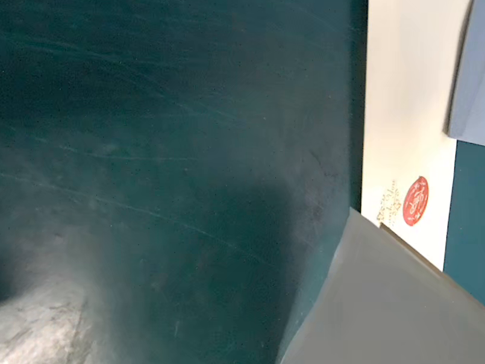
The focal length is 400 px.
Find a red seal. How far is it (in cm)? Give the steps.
Position in the image: (419, 193)
Opposite edges: (408, 225), (424, 177)
Size in pixels = sqrt((424 - 408)**2 + (225 - 177)**2) = 51 px
Physical size ~ 3.0 cm
Depth = focal length * physical size / size in pixels = 400 * 3.0 / 51 = 23.5 cm
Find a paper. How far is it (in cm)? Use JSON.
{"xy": [414, 15], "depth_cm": 21.0}
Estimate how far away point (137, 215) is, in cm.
12.9
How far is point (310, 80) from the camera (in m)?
0.17
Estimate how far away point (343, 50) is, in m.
0.18
